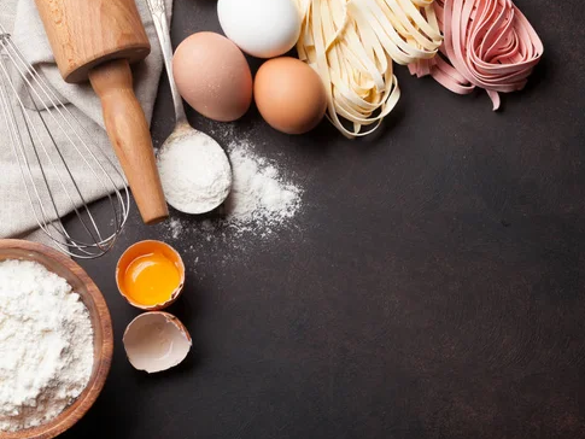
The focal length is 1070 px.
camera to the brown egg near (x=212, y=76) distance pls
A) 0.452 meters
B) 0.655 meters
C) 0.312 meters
B) 0.655 meters
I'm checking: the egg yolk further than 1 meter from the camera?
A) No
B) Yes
A) No
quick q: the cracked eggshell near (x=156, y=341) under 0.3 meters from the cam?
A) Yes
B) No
B) No
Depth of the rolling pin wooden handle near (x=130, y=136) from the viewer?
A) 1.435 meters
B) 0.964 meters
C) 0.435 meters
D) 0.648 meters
D) 0.648 meters
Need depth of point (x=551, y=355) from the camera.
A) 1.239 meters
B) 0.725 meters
B) 0.725 meters
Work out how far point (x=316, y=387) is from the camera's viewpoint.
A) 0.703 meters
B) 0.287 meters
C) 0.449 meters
A) 0.703 meters
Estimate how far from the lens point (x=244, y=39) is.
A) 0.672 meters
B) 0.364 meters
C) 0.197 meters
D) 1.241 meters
A) 0.672 meters
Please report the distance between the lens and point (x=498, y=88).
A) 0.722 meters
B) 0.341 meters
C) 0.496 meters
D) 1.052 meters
A) 0.722 meters
